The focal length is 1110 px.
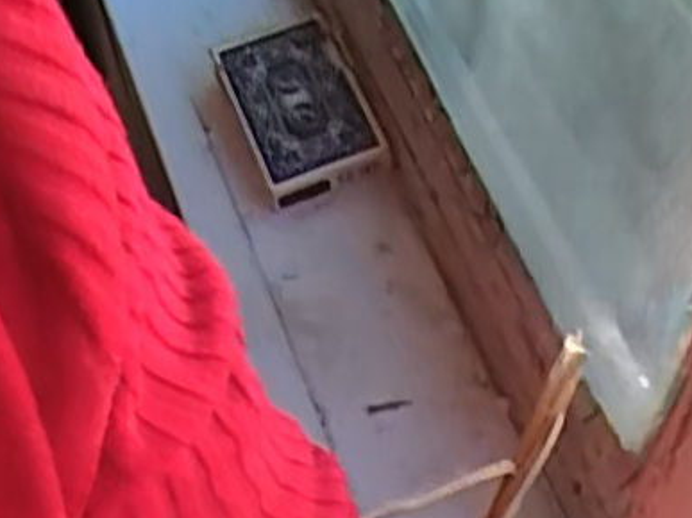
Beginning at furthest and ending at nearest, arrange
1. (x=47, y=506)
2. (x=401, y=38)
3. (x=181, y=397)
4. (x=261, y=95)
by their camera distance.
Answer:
(x=261, y=95), (x=401, y=38), (x=181, y=397), (x=47, y=506)

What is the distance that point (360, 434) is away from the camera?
0.462 meters

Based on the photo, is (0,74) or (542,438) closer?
(0,74)

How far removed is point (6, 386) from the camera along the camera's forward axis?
0.199m

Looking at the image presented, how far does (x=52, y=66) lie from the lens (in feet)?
0.651

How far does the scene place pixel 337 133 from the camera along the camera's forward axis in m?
0.504

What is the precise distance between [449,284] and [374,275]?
0.037 meters

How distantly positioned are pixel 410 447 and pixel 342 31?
0.195 metres

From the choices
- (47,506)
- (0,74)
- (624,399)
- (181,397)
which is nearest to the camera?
(0,74)

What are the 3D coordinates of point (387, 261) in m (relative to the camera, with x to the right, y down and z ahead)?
(0.018, 0.001, 0.499)

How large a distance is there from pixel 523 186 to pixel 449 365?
8.9cm

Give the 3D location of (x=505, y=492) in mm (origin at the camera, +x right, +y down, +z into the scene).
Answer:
(53, 78, 369)

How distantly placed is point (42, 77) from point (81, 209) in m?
0.024

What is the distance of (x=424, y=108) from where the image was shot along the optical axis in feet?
1.497

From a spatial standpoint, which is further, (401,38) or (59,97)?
(401,38)

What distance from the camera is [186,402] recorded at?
9.57 inches

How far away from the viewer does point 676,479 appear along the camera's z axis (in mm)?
199

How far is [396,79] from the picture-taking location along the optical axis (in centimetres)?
47.4

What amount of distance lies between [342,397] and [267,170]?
0.113 metres

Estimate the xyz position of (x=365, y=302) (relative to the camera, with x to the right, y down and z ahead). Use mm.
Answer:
(9, 19, 489)

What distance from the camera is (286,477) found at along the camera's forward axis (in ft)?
0.964

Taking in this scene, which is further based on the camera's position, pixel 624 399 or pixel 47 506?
pixel 624 399

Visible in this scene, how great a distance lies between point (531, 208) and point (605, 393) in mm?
80
